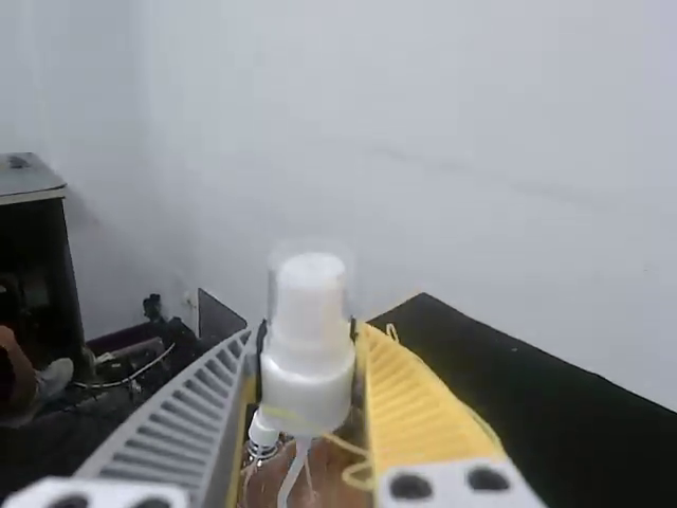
From the lens, the spot at pixel 573,339 is about sixty-six centimetres away.
The spot at pixel 204,274 and the spot at pixel 200,151 are thirty-seven centimetres apart.
The spot at pixel 200,151 has a depth from the camera of one hundred twenty-three centimetres.
Measured from the camera, the farther of the spot at pixel 412,424 and the spot at pixel 204,274 is the spot at pixel 204,274.
